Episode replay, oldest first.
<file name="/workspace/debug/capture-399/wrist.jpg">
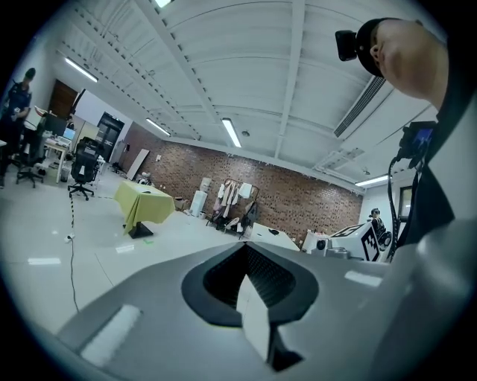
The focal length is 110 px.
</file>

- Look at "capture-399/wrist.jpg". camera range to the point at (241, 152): 3.9 m.
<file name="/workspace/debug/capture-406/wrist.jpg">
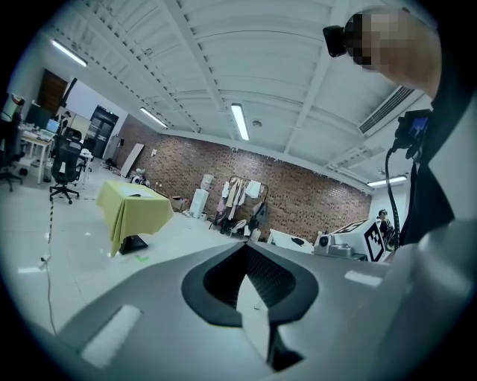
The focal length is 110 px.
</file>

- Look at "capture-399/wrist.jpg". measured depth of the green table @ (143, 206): 1.2 m.
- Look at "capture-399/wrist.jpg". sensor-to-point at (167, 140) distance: 4.7 m.
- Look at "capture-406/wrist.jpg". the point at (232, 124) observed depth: 3.0 m.
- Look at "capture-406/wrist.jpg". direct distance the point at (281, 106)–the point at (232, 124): 1.6 m.
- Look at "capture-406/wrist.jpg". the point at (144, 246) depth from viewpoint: 1.1 m.
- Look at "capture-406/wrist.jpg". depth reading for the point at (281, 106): 1.8 m.
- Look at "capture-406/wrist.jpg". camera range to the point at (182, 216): 2.9 m.
